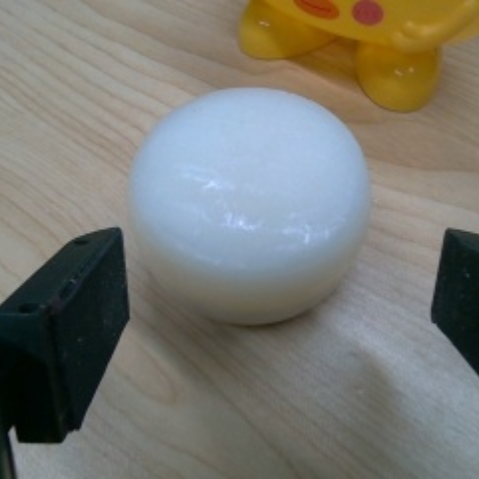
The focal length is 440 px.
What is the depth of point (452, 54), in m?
0.188
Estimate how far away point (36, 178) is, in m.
0.156
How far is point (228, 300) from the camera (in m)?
0.107
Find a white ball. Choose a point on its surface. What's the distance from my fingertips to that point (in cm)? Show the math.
Where the fingertips would meet: pixel (279, 264), depth ≈ 11.2 cm
White ball: pixel (250, 176), depth ≈ 10.8 cm
Forward = object depth - fingertip depth = 10.8 - 11.2 = -0.4 cm
Right of the fingertips ≈ -0.7 cm
Down from the fingertips ≈ -2.2 cm
Straight-line distance = √(forward² + right² + down²) = √((-0.4)² + (-0.7)² + (-2.2)²) = 2.3 cm
